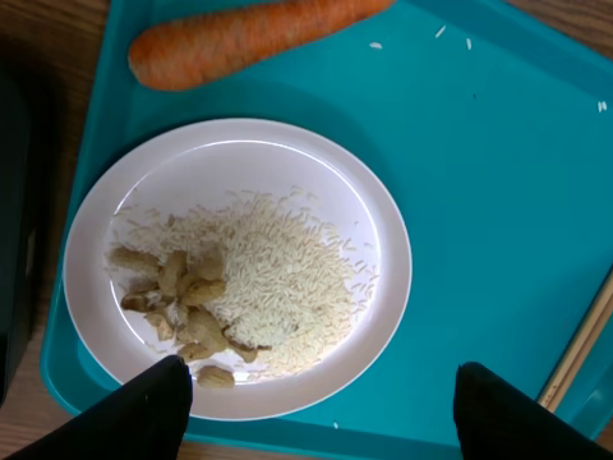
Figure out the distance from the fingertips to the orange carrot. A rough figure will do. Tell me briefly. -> roughly 6 inches
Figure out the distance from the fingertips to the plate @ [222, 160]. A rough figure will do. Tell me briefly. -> roughly 6 inches
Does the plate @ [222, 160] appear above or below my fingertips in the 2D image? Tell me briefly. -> In the 2D image, the plate @ [222, 160] is above the fingertips.
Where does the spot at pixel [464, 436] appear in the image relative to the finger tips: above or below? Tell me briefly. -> The spot at pixel [464, 436] appears below the finger tips in the image.
